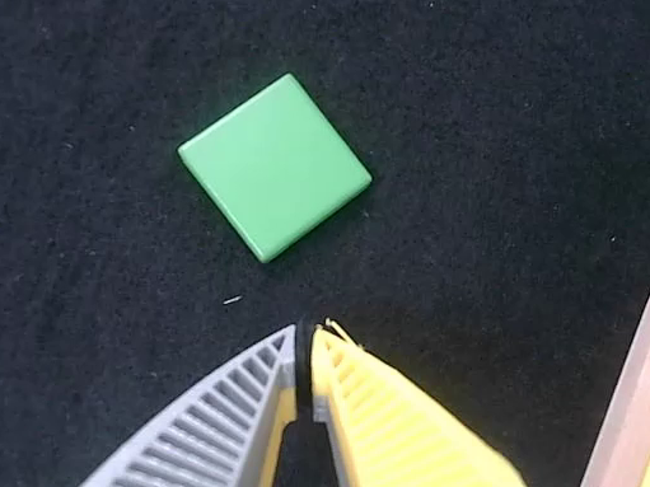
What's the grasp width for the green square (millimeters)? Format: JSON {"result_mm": 36}
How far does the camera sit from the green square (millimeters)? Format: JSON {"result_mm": 144}
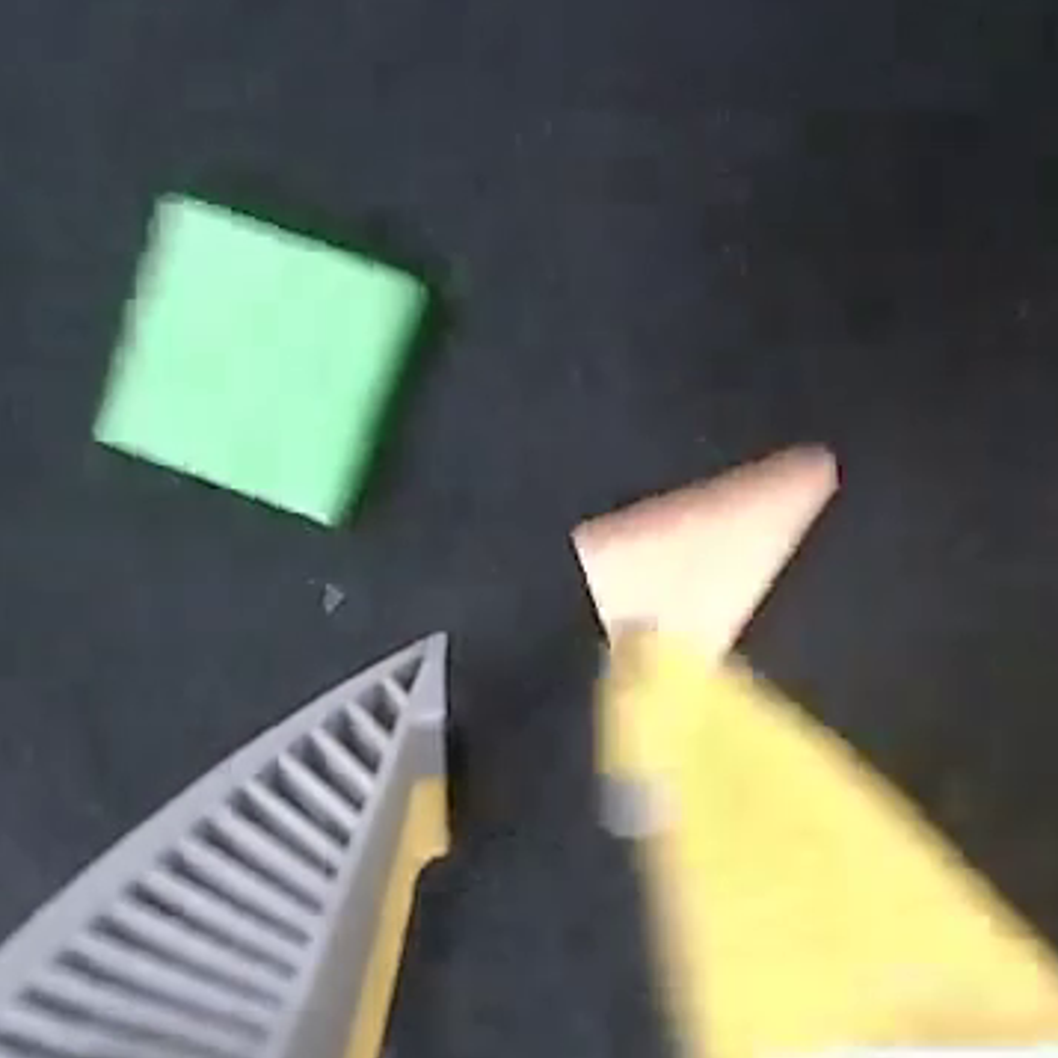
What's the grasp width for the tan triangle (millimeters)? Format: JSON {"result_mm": 20}
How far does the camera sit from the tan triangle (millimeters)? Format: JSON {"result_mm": 176}
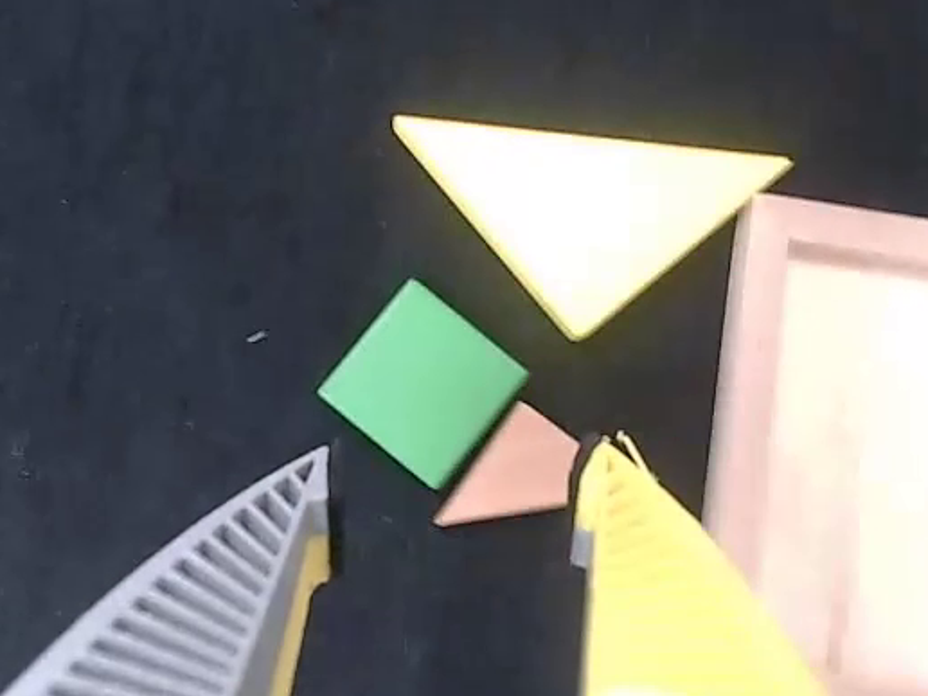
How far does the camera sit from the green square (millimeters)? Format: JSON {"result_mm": 186}
